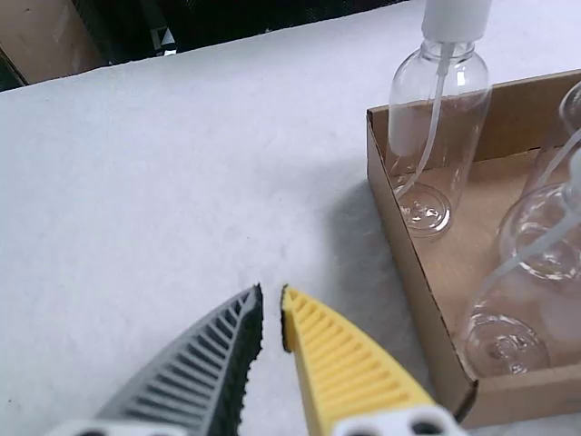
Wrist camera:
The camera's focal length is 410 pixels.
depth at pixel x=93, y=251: 260 millimeters.
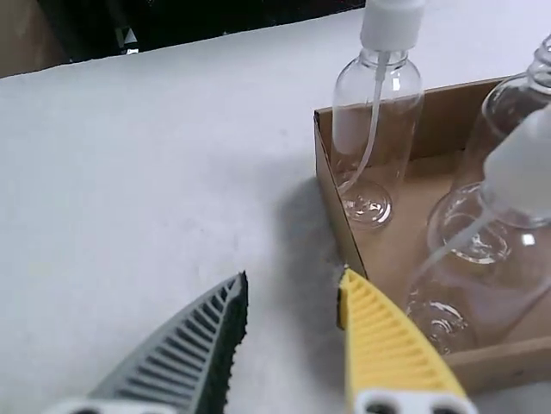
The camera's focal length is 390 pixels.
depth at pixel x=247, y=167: 275 millimeters.
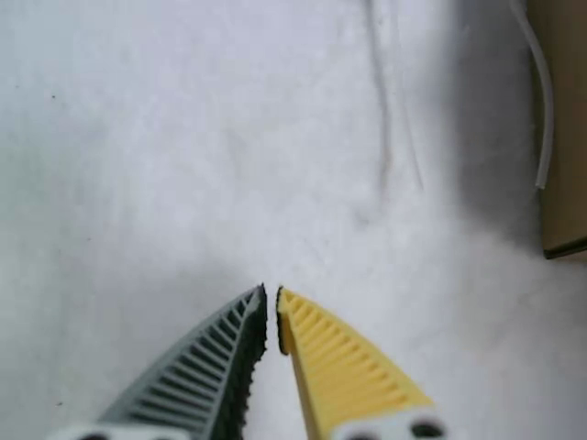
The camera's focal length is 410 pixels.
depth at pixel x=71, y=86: 183 millimeters.
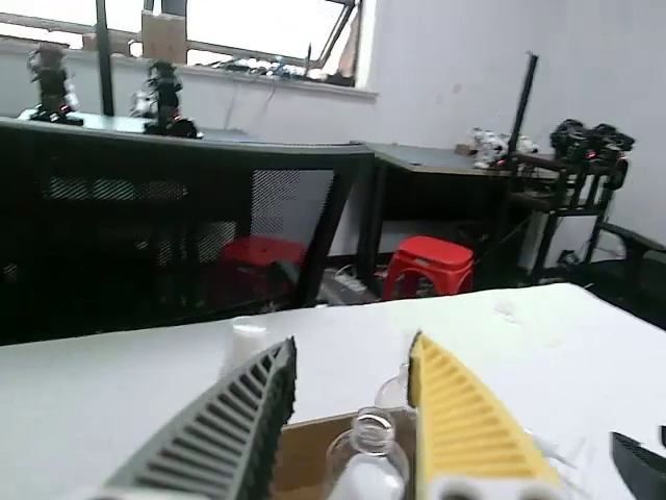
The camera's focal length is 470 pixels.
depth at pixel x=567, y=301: 585 millimeters.
